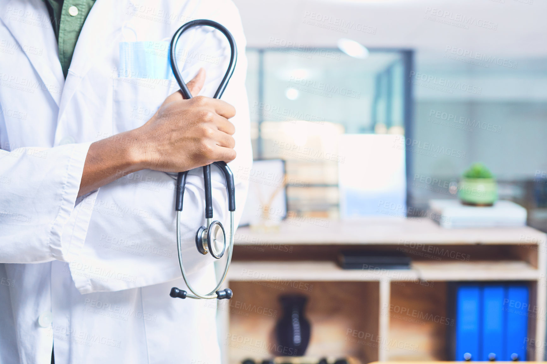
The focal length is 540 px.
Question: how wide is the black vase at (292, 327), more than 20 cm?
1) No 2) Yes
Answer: 1

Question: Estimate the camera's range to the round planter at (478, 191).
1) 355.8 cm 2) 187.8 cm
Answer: 2

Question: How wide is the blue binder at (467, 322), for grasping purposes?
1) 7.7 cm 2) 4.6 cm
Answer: 1

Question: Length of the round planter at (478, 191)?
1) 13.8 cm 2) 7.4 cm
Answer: 1

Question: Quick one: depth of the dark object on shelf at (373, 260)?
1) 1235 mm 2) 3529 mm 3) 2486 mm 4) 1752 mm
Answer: 4

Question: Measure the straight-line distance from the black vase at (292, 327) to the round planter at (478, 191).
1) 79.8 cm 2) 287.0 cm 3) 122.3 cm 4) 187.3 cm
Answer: 1

